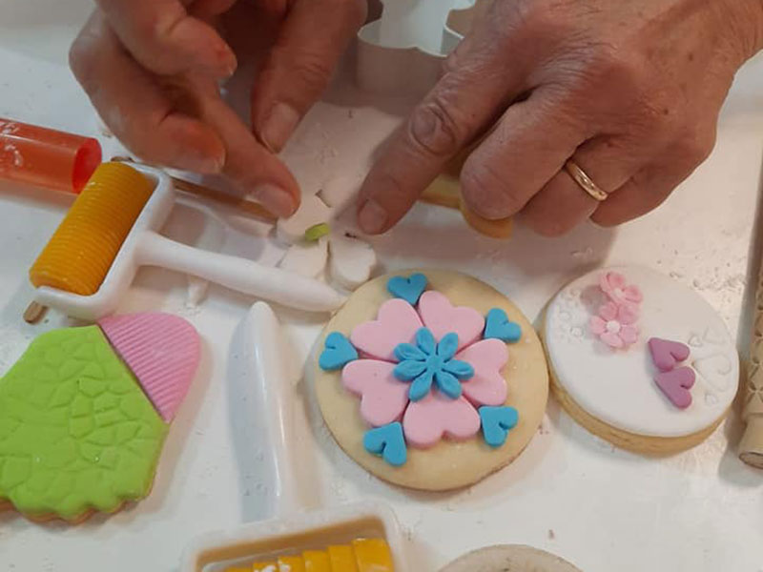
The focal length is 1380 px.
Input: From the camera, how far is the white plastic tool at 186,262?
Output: 51 cm
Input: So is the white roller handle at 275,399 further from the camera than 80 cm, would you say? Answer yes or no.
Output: no
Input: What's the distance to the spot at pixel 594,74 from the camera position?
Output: 48 cm
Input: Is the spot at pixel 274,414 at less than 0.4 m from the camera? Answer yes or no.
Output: no
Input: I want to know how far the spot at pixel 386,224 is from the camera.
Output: 53 cm
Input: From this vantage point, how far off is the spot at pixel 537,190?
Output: 50 cm
